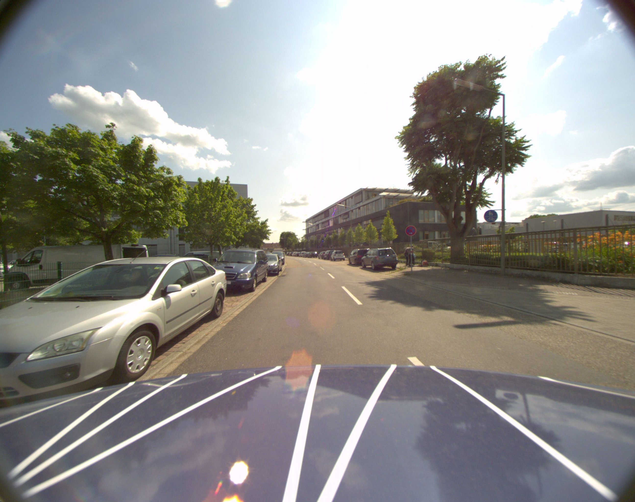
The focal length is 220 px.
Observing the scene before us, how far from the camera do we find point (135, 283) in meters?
4.27

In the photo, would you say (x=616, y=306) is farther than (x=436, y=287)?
No

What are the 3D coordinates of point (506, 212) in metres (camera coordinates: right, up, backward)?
(8.52, 1.88, -10.16)

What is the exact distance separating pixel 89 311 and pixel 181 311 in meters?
1.13

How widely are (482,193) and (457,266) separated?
201 inches

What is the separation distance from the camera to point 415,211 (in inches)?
1518

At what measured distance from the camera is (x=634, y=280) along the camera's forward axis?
24.4 ft

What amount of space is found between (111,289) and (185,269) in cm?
128

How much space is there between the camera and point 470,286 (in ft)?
30.2

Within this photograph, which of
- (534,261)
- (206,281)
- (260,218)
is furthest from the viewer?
(260,218)

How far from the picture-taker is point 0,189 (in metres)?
6.83

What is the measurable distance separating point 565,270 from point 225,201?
83.8 feet

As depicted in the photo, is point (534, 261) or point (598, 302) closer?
point (598, 302)

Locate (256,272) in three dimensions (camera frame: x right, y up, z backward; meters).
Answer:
(-2.61, -0.79, -9.42)

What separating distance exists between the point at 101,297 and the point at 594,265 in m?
14.2

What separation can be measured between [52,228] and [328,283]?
450 inches

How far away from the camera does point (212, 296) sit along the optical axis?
16.5 feet

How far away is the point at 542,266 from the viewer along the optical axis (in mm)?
9421

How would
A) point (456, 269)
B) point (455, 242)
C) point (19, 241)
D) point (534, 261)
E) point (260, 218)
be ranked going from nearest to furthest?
1. point (19, 241)
2. point (534, 261)
3. point (456, 269)
4. point (455, 242)
5. point (260, 218)

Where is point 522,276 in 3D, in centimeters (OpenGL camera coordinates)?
(886, -101, -971)

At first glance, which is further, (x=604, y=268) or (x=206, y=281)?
(x=604, y=268)

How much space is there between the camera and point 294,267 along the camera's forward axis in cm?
2309

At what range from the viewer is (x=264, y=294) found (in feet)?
30.2
